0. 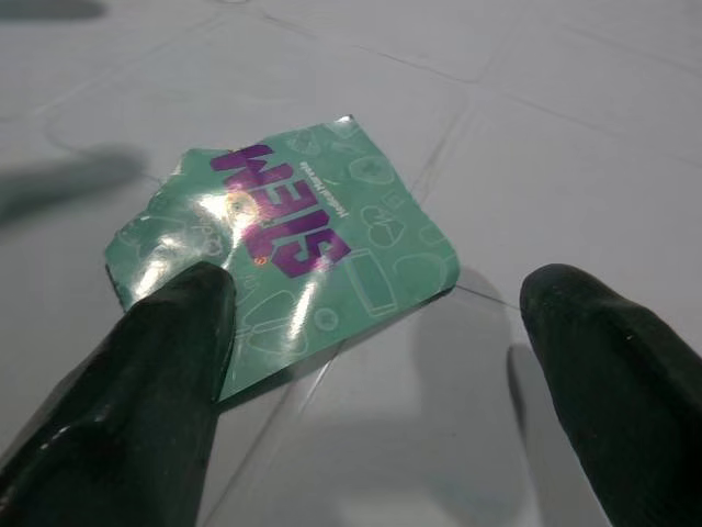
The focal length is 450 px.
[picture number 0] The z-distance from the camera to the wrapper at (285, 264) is 109 mm.
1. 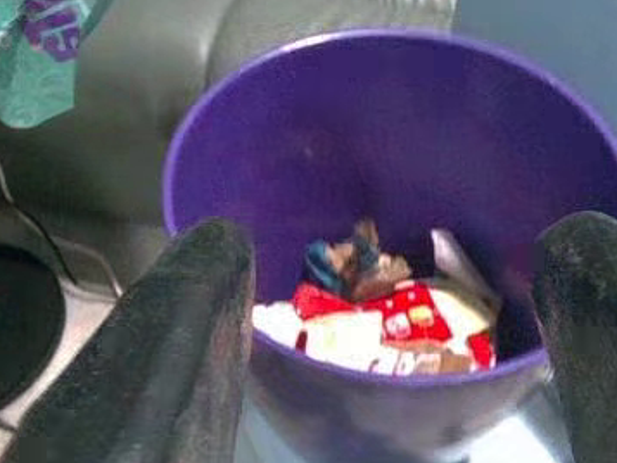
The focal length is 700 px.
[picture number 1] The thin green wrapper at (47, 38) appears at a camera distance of 295 mm.
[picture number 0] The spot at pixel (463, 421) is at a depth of 96 mm.
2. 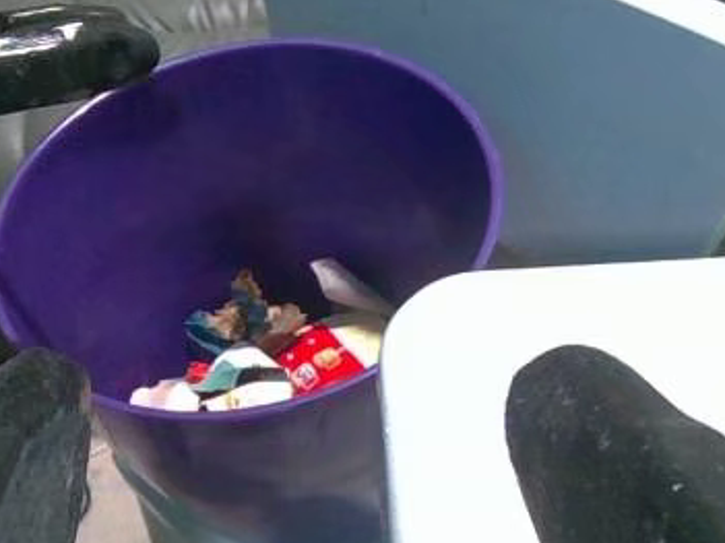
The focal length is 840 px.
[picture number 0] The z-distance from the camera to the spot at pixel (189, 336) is 74 mm.
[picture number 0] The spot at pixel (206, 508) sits 81 mm from the camera.
